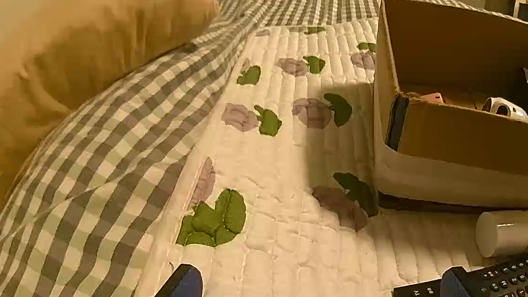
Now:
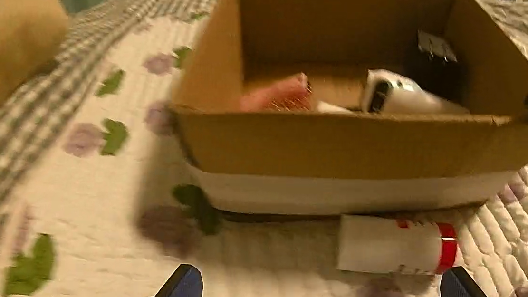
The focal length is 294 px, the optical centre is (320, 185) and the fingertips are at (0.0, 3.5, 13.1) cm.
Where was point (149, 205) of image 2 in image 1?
[316, 184]
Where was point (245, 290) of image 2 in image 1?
[409, 263]
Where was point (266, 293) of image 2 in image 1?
[424, 267]
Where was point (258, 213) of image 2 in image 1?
[415, 199]
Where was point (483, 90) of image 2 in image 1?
out of view
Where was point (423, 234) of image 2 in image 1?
out of view
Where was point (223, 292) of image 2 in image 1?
[391, 263]
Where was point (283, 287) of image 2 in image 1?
[437, 263]
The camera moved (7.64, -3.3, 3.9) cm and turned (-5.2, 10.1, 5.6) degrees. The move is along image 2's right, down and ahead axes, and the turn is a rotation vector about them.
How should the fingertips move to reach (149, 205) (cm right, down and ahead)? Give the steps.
In image 1: (316, 184)
Lens distortion: too large to triangulate
Estimated depth ~ 17.9 cm
Right of the camera ~ -11.8 cm
Down from the camera ~ 1.4 cm
From the fingertips = (right, down, depth) - fingertips = (-11.8, 1.4, 17.9) - (0.0, 3.5, 13.1) = (-11.8, -2.1, 4.8) cm
Is that point where the fingertips would close? no
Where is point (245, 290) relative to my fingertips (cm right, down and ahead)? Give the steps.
In image 1: (409, 263)
Lens distortion: too large to triangulate
Estimated depth ~ 16.8 cm
Right of the camera ~ -4.6 cm
Down from the camera ~ 6.4 cm
From the fingertips = (right, down, depth) - fingertips = (-4.6, 6.4, 16.8) - (0.0, 3.5, 13.1) = (-4.6, 2.9, 3.7) cm
Is that point where the fingertips would close? no
